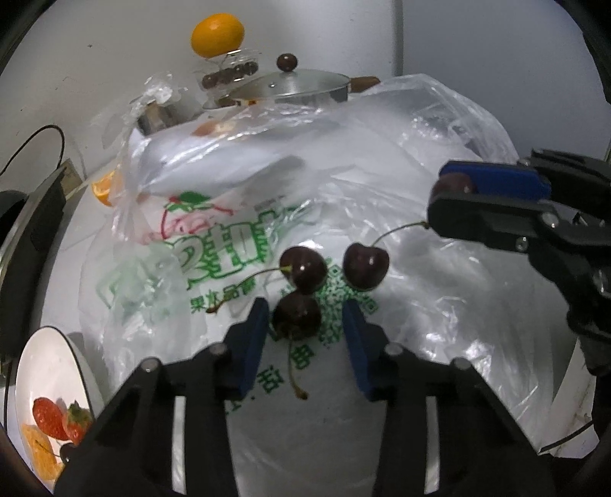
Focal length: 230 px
Give me the width of the dark cherry at <308, 268>, please.
(A) 3.0 cm (B) 4.4 cm
(A)
I'm wondering how far the printed plastic bag at <329, 180> is from the dark cherry at <308, 268>.
(A) 15.8 cm (B) 6.4 cm (C) 10.1 cm
(B)
I'd like to know which is nearer the camera: the printed plastic bag at <329, 180> or the dark cherry at <308, 268>.
(A) the printed plastic bag (B) the dark cherry
(B)
